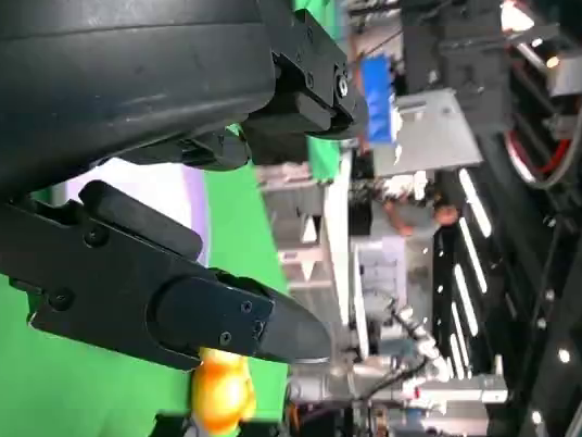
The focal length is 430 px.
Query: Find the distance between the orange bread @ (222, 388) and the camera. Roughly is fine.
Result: Estimated at 0.4 meters.
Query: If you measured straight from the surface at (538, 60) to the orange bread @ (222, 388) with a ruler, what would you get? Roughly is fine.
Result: About 5.0 meters apart.
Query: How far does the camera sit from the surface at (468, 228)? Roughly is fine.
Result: Somewhere near 5.2 meters.
